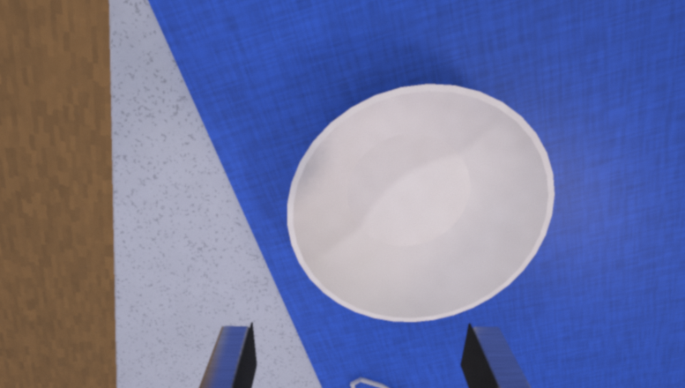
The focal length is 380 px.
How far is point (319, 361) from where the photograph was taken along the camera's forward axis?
0.288m

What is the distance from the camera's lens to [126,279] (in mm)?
256

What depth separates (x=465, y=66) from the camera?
20.1 centimetres

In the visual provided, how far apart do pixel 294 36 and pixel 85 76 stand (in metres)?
0.891

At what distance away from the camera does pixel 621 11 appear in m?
0.192

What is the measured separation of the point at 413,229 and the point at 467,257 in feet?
0.118

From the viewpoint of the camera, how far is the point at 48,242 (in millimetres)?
1042

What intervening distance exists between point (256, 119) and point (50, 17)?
89.7 centimetres

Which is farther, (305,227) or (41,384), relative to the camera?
(41,384)

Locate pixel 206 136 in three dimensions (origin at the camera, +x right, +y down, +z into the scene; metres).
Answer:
(-0.077, -0.033, 0.216)

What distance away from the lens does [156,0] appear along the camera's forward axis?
0.185 m

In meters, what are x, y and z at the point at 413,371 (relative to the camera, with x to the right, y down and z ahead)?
(0.054, 0.137, 0.295)

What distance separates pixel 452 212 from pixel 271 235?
114 millimetres

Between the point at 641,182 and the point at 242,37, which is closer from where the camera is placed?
the point at 242,37

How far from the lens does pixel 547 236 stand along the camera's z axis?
246 mm

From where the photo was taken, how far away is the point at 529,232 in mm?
208
